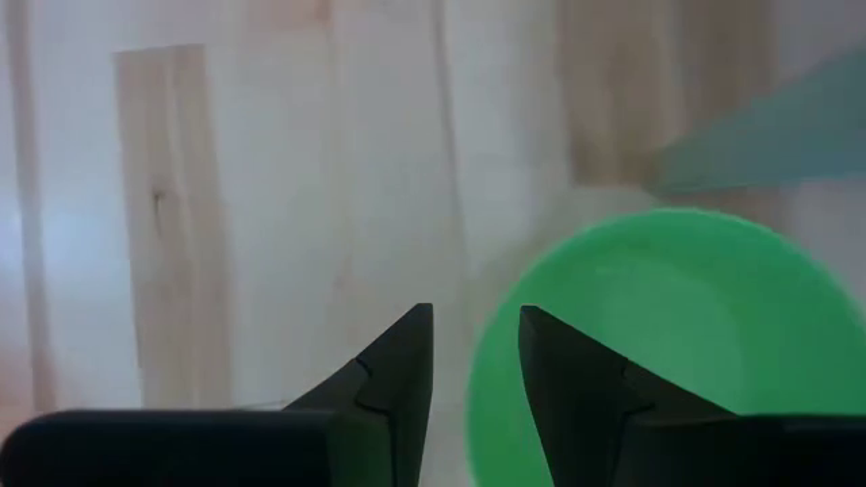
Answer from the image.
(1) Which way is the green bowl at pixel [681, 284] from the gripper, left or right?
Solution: right
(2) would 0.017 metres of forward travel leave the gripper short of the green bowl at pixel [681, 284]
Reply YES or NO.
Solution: YES
